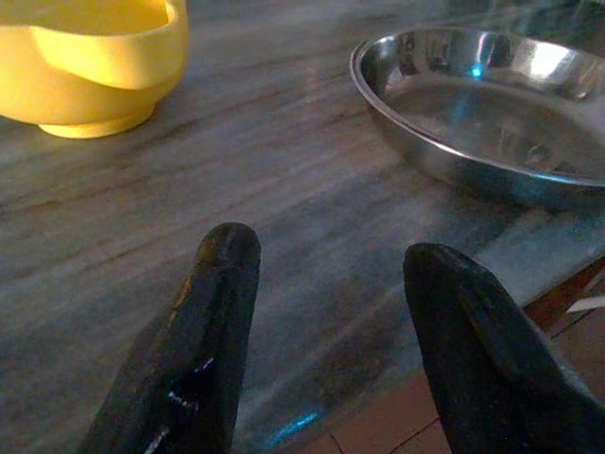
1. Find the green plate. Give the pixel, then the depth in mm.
I don't see any green plate in this image.
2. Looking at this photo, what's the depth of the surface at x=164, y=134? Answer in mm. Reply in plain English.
Maybe 173 mm.
